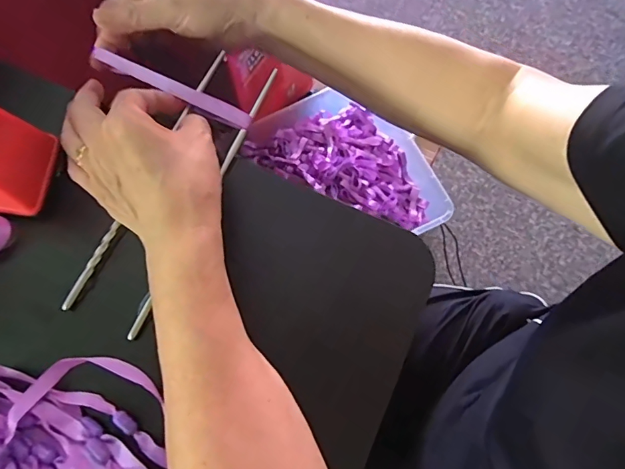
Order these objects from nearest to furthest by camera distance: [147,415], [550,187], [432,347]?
[147,415]
[550,187]
[432,347]

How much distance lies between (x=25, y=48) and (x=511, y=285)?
1066 mm

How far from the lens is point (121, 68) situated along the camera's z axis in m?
0.34

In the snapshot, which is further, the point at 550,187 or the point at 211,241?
the point at 550,187

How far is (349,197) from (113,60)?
437 millimetres

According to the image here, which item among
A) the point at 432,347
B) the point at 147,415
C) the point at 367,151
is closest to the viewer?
the point at 147,415

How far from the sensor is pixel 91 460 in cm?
26.7

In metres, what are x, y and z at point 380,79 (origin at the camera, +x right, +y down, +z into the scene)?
(0.057, -0.128, 0.360)

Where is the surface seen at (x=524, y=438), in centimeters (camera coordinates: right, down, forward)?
(13.1, 12.6, 26.8)

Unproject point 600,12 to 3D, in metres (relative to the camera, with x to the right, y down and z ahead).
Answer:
(0.887, -0.684, 1.331)

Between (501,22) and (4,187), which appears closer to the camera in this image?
(4,187)

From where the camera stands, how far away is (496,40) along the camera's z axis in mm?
1314

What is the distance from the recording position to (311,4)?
1.165ft

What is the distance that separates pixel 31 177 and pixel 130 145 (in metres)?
0.09

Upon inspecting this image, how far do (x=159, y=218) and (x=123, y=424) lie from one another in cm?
13.2

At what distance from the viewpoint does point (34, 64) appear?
1.658 ft

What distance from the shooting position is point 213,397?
226 millimetres

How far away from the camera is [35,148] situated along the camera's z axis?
0.30 meters

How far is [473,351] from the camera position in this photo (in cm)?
48.2

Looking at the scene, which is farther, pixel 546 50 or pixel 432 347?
pixel 546 50

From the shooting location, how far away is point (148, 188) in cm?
26.8

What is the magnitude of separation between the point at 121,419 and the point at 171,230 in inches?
4.93

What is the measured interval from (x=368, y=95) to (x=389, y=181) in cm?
38.8
